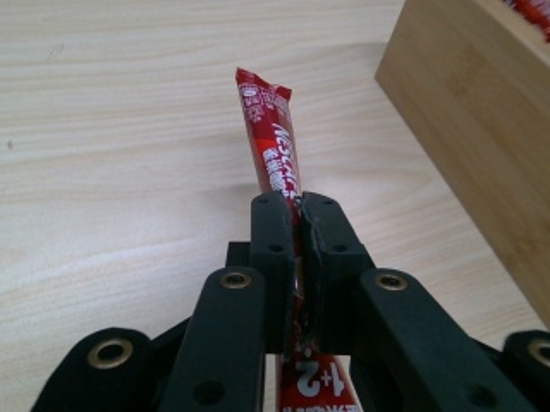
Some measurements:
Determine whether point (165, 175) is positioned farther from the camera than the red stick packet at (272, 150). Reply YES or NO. YES
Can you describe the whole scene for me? A black two-fingered gripper reaches in from the bottom and pinches a narrow red packet with white lettering, including "1+2". Beneath it is a light surface with a wood grain. A wooden box stands at the upper right, with something red and shiny just visible inside it.
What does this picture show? It shows a black mechanical gripper grasping a long red packet over a light wood-grain surface, next to a wooden box.
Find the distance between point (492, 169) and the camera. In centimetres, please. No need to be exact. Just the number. 17
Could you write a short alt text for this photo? A black gripper holds a slim red stick packet above a pale wood-grain surface.
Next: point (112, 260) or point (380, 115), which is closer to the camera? point (112, 260)
